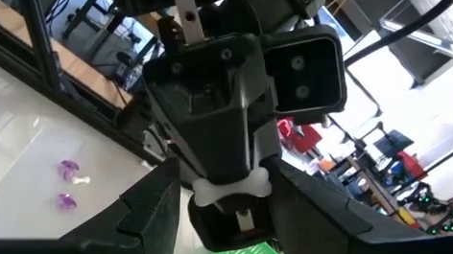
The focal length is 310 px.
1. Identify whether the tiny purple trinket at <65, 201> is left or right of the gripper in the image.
Left.
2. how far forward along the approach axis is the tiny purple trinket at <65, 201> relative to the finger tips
About 8.3 in.
